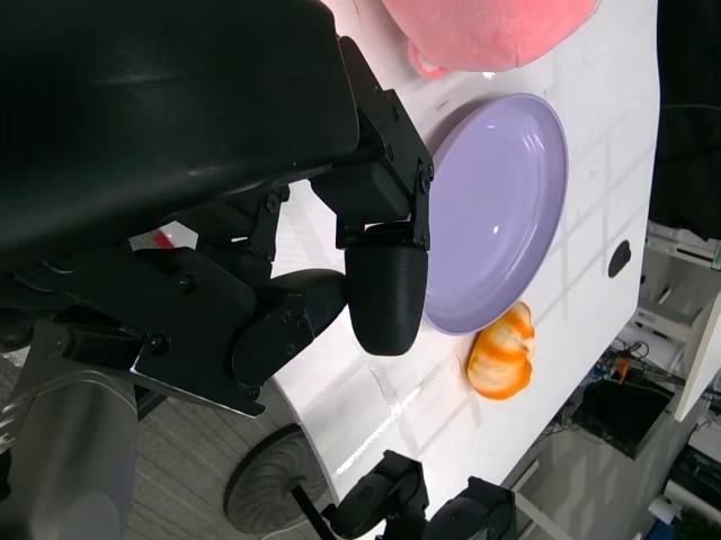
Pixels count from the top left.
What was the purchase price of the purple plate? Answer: The photo cannot show that.
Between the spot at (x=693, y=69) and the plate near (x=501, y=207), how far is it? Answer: The Euclidean distance from the plate near (x=501, y=207) to the spot at (x=693, y=69) measures 59.6 cm.
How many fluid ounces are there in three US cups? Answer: 24 fluid ounces
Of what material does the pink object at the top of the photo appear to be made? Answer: It appears to be made of soft, plush fabric.
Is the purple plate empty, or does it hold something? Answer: It is empty.
